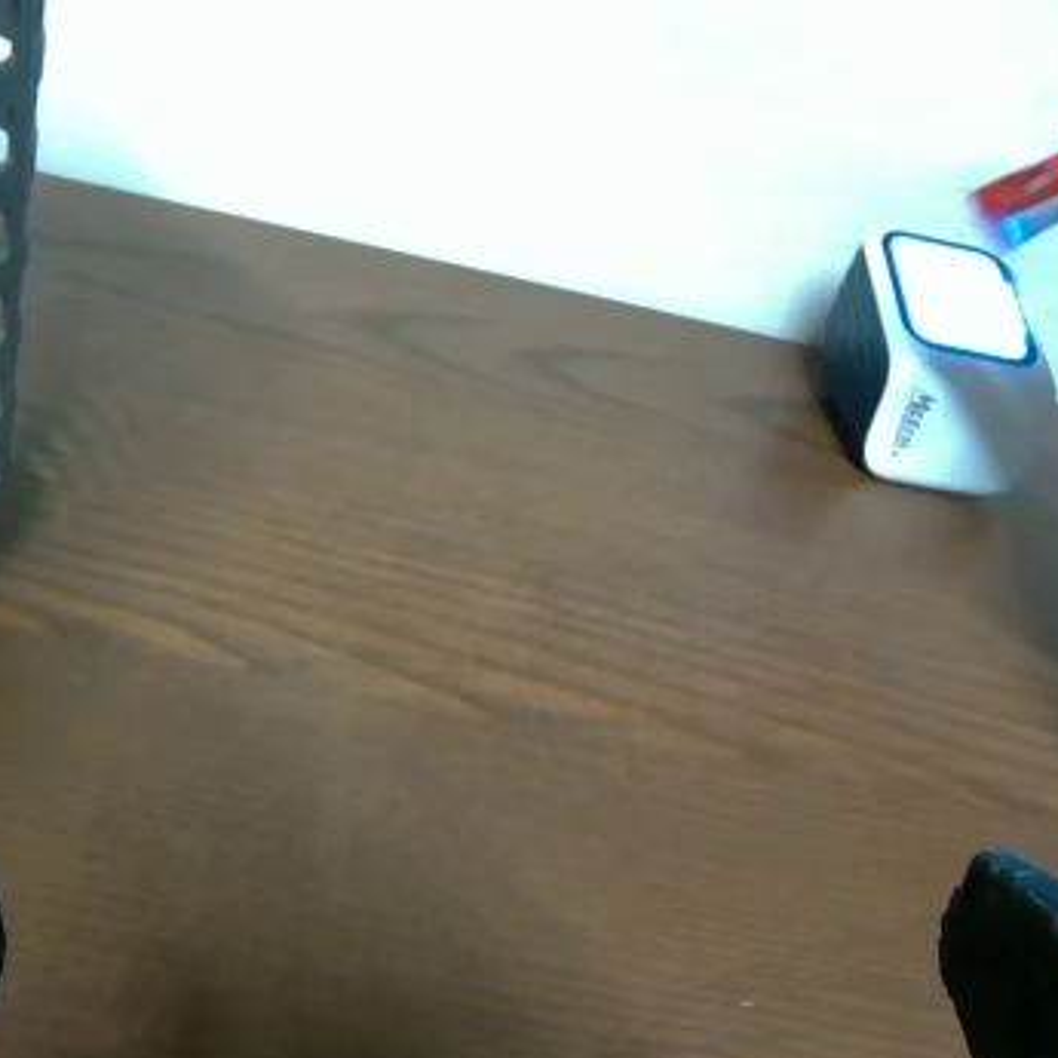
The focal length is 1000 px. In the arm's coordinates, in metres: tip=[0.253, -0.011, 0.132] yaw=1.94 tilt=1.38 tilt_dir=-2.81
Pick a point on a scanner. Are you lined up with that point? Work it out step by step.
Scanner: at (927, 381)
Going straight down, the gripper lands: below the image
Error right in the image ≈ 0.231 m
Error up in the image ≈ 0.352 m
Image right, in the arm's axes = (cos(yaw), sin(yaw)) = (cos(1.94), sin(1.94)) = (-0.361, 0.933)
Image up, in the arm's axes = (-sin(yaw), cos(yaw)) = (-0.933, -0.361)
Move = error right * image right + error up * image up = 0.231 * (-0.361, 0.933) + 0.352 * (-0.933, -0.361) = (-0.412, 0.088) m
Target = tip + move = (0.253, -0.011) + (-0.412, 0.088) = (-0.159, 0.077) m
Distance to move = sqrt((-0.412)^2 + 0.088^2) = 0.421 m
Lined up (within 0.02 m)? 0.421 >= 0.02, so no
